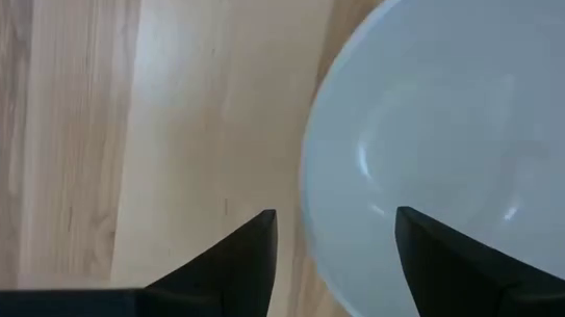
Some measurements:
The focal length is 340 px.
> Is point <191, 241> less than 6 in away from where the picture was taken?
no
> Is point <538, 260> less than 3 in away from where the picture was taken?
no
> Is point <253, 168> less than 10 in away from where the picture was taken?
yes
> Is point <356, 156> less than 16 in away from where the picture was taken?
yes
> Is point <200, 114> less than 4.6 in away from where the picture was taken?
no
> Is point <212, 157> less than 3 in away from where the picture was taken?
no
